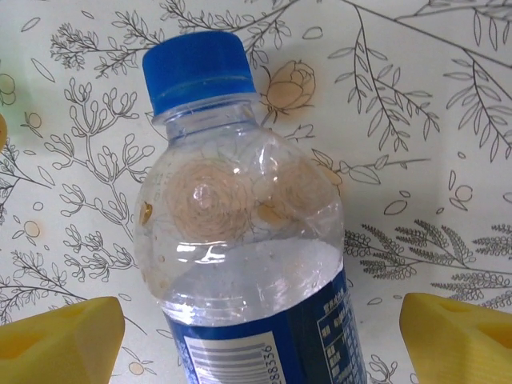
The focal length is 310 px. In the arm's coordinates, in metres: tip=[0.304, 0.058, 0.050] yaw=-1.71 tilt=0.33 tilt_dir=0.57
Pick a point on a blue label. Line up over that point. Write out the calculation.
Blue label: pixel (306, 344)
Where the gripper would land: (262, 310)
Offset right in the image ≈ 0.014 m
Offset up in the image ≈ -0.004 m
Image right, in the arm's axes = (cos(yaw), sin(yaw)) = (cos(-1.71), sin(-1.71)) = (-0.139, -0.990)
Image up, in the arm's axes = (-sin(yaw), cos(yaw)) = (0.990, -0.139)
Move = offset right * image right + offset up * image up = 0.014 * (-0.139, -0.990) + (-0.004) * (0.990, -0.139) = (-0.006, -0.013) m
New position = tip + move = (0.304, 0.058) + (-0.006, -0.013) = (0.298, 0.045) m
Distance to move = sqrt((-0.006)^2 + (-0.013)^2) = 0.014 m
Lined up before the move (within 0.02 m)? 0.014 < 0.02, so yes
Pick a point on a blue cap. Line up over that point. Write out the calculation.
Blue cap: pixel (198, 66)
Where the gripper would land: (262, 310)
Offset right in the image ≈ -0.019 m
Offset up in the image ≈ 0.070 m
Image right, in the arm's axes = (cos(yaw), sin(yaw)) = (cos(-1.71), sin(-1.71)) = (-0.139, -0.990)
Image up, in the arm's axes = (-sin(yaw), cos(yaw)) = (0.990, -0.139)
Move = offset right * image right + offset up * image up = -0.019 * (-0.139, -0.990) + 0.070 * (0.990, -0.139) = (0.072, 0.009) m
New position = tip + move = (0.304, 0.058) + (0.072, 0.009) = (0.376, 0.067) m
Distance to move = sqrt(0.072^2 + 0.009^2) = 0.073 m
Lined up before the move (within 0.02 m)? 0.073 >= 0.02, so no
